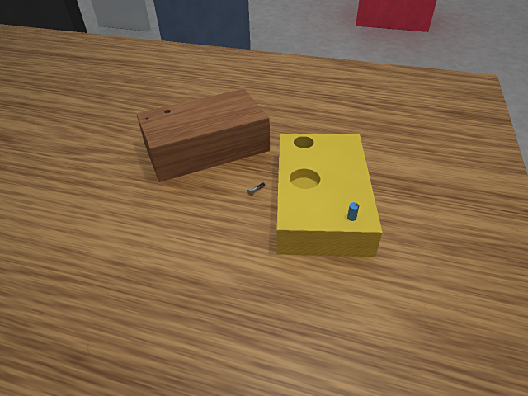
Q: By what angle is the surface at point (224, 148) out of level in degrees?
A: 90
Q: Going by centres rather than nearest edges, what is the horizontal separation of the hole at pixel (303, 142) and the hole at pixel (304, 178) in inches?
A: 2.6
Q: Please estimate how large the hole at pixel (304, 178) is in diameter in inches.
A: 1.3
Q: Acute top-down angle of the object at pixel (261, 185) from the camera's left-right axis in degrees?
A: 41
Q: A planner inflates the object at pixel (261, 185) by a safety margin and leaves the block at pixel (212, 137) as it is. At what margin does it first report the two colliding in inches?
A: 2.3
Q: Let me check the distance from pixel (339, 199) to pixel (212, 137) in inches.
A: 6.8
